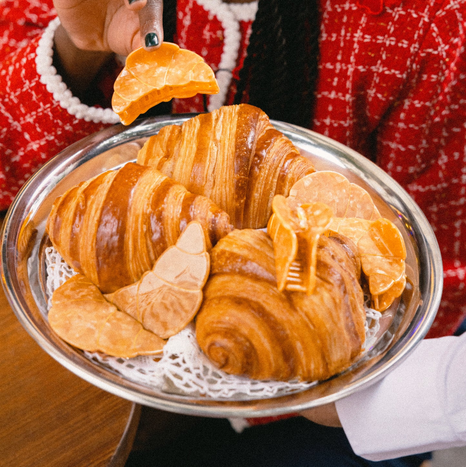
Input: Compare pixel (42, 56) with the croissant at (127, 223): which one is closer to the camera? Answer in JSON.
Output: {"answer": "croissant at (127, 223)"}
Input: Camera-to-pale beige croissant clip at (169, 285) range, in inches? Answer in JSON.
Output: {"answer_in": 18}
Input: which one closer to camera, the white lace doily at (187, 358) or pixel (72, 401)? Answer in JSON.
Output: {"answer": "white lace doily at (187, 358)"}
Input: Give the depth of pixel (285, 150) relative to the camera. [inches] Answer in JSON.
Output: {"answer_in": 21}
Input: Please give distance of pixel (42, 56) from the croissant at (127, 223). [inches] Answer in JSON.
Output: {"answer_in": 11}
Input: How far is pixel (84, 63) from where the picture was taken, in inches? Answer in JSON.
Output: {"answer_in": 27}
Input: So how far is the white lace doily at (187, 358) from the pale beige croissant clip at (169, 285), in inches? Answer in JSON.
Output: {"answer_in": 2}
